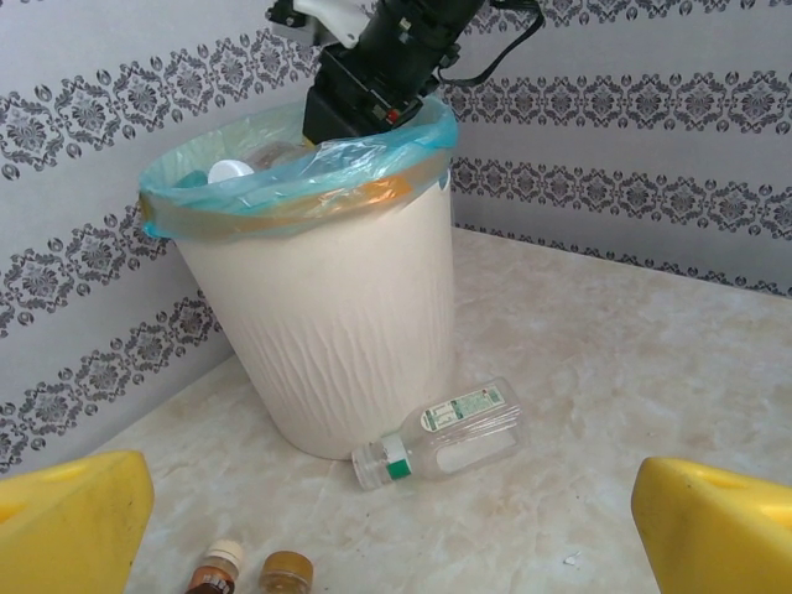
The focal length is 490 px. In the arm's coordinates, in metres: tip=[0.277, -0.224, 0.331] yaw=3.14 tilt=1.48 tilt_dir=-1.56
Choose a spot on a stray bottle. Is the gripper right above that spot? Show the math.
Stray bottle: pixel (215, 576)
Spot straight below the gripper: below the image
Error right in the image ≈ -0.185 m
Error up in the image ≈ 0.148 m
Image right, in the arm's axes = (cos(yaw), sin(yaw)) = (cos(3.14), sin(3.14)) = (-1.000, 0.002)
Image up, in the arm's axes = (-sin(yaw), cos(yaw)) = (-0.002, -1.000)
Move = error right × image right + error up × image up = -0.185 × (-1.000, 0.002) + 0.148 × (-0.002, -1.000) = (0.185, -0.148) m
New position = tip + move = (0.277, -0.224) + (0.185, -0.148) = (0.462, -0.372) m
Length of the move = √(0.185² + (-0.148)²) = 0.237 m
Lined up (within 0.02 m)? 0.237 ≥ 0.02, so no
